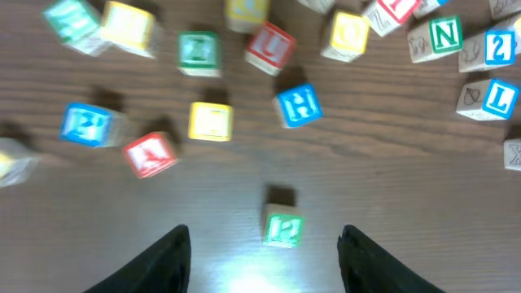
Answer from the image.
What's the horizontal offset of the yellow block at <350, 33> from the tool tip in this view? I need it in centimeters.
For the yellow block at <350, 33>: 7.5 cm to the right.
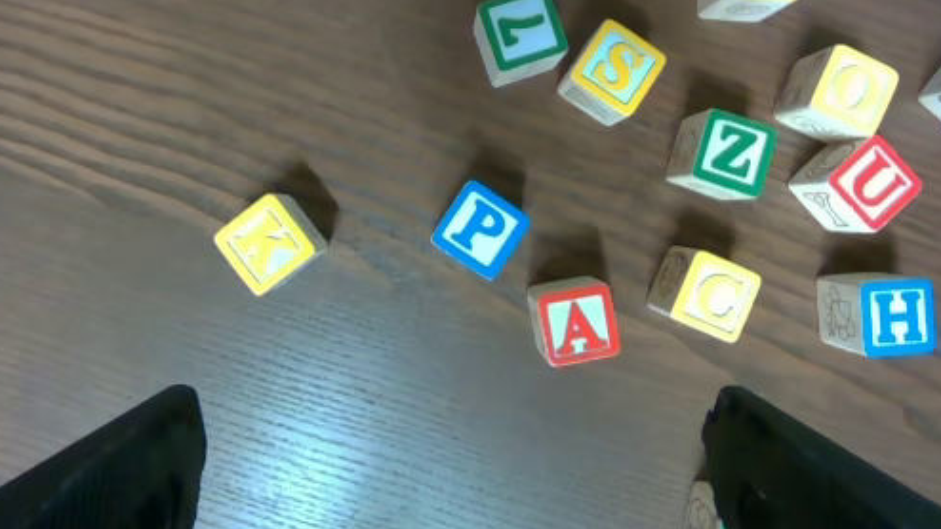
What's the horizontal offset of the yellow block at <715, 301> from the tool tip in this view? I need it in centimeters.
For the yellow block at <715, 301>: 10.7 cm to the right.
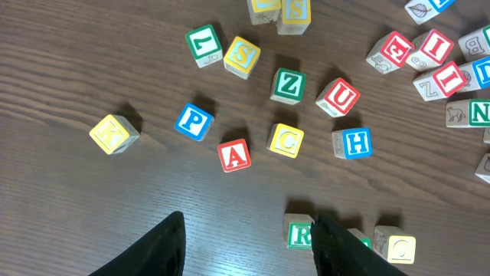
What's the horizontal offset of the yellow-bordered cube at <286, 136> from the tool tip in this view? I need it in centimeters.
For the yellow-bordered cube at <286, 136>: 4.2 cm to the right.
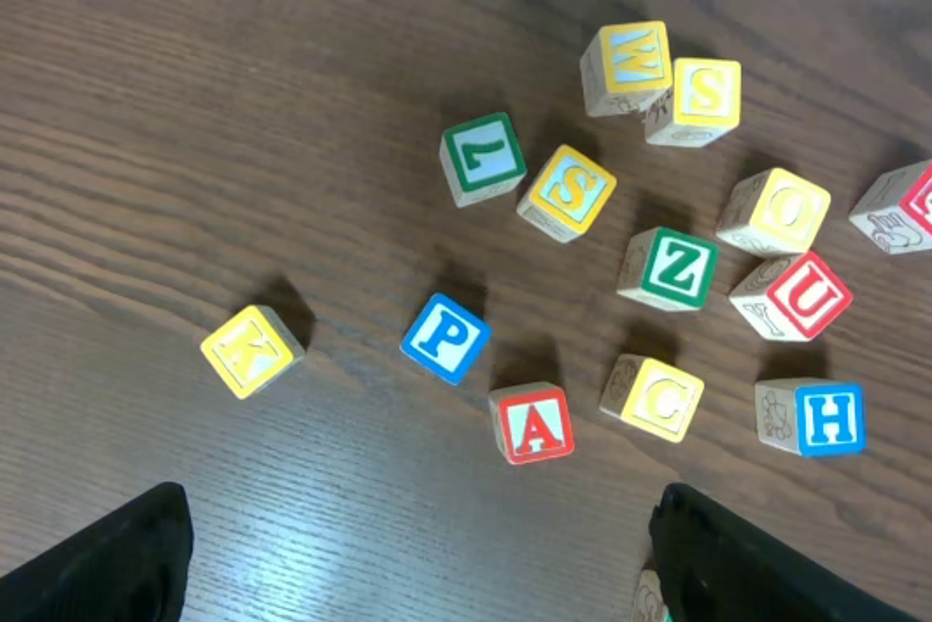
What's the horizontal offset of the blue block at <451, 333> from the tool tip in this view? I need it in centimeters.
For the blue block at <451, 333>: 1.5 cm to the right.
